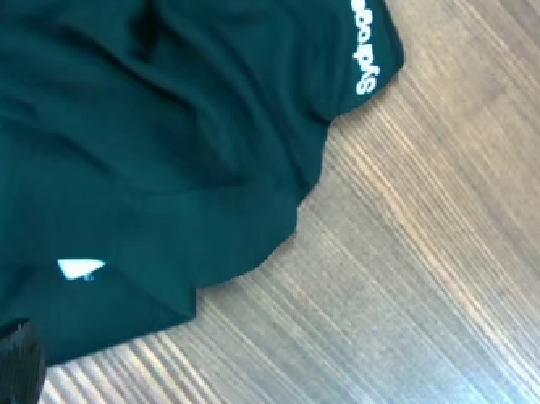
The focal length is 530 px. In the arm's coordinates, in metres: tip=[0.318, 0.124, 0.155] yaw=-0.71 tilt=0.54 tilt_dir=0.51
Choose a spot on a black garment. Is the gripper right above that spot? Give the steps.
Black garment: pixel (84, 44)
Where the gripper would land: (237, 256)
Gap right in the picture ≈ -0.061 m
Gap up in the picture ≈ 0.083 m
Picture right, in the arm's axes = (cos(yaw), sin(yaw)) = (cos(-0.71), sin(-0.71)) = (0.758, -0.652)
Picture up, in the arm's axes = (-sin(yaw), cos(yaw)) = (0.652, 0.758)
Move = gap right * picture right + gap up * picture up = -0.061 * (0.758, -0.652) + 0.083 * (0.652, 0.758) = (0.008, 0.103) m
New position = tip + move = (0.318, 0.124) + (0.008, 0.103) = (0.326, 0.227) m
Distance to move = sqrt(0.008^2 + 0.103^2) = 0.103 m
Lined up (within 0.02 m)? 0.103 >= 0.02, so no
